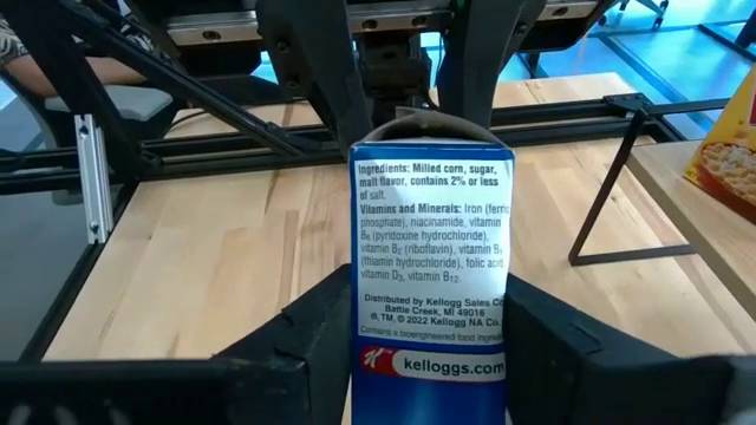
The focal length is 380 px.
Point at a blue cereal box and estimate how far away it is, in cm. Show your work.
Location: (431, 183)
Opposite edges: (352, 269), (507, 269)
Apparent size = 507 - 352 = 155 px
Physical size ≈ 3.6 cm
Depth = focal length × physical size / apparent size = 380 × 3.6 / 155 = 8.8 cm
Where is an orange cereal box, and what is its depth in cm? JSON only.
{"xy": [721, 171], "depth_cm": 24.3}
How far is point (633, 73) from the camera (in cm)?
246.8
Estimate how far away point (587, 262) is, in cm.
39.9
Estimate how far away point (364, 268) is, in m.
0.091
